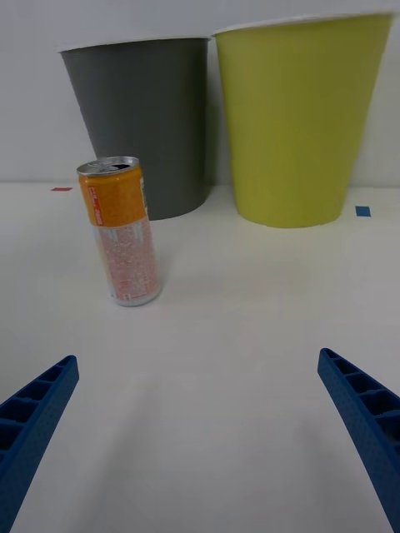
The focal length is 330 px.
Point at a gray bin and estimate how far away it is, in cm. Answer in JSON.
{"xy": [142, 126], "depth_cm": 41.9}
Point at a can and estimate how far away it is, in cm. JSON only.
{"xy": [124, 234], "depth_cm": 27.6}
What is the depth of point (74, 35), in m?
0.550
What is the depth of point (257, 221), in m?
0.458
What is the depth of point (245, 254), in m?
0.390
